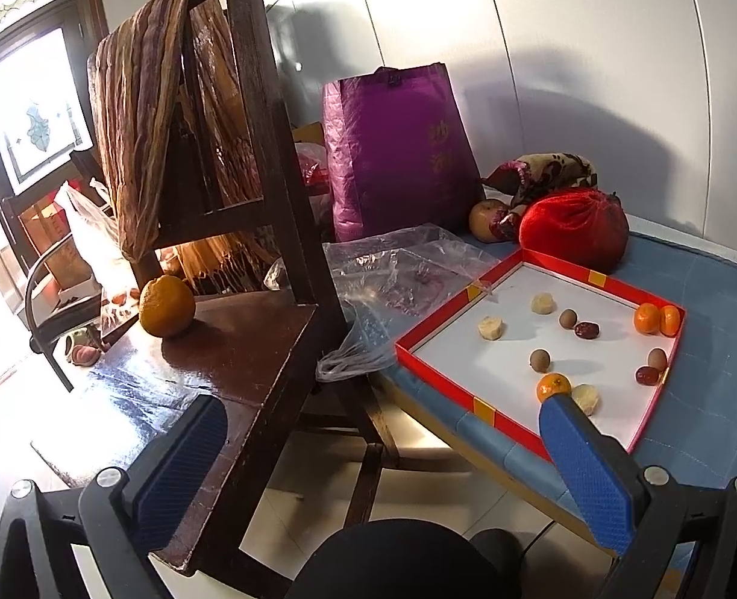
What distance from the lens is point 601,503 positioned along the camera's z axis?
6.6 centimetres

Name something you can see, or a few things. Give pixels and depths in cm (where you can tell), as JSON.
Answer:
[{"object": "purple bag", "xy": [401, 153], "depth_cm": 54.0}, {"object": "dark wooden chair", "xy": [257, 340], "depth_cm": 42.2}, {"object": "red mesh bag", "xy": [573, 225]}, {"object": "red-rimmed white tray", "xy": [461, 397], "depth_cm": 33.9}, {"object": "larger orange", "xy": [167, 307], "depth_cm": 45.8}, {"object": "clear plastic bag", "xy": [395, 279]}]

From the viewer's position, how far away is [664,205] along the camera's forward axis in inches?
18.82

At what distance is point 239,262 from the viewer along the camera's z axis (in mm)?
671

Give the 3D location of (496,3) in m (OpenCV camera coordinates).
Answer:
(0.243, -0.573, 0.515)

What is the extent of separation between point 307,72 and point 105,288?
1018 millimetres

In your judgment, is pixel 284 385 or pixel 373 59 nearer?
pixel 284 385

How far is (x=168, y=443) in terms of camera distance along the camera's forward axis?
0.260 feet

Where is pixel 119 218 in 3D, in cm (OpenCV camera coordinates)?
(-38.6, -12.0, 46.8)

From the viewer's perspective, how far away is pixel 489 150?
758 millimetres

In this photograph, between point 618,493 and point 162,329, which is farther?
point 162,329

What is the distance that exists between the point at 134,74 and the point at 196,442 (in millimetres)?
548

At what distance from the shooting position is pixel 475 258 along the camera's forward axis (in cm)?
51.6

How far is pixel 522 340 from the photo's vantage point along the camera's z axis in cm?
39.3

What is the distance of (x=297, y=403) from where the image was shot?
0.381m

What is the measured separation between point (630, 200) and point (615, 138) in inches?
4.63

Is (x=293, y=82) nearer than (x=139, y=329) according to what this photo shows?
No

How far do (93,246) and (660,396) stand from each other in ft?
3.173
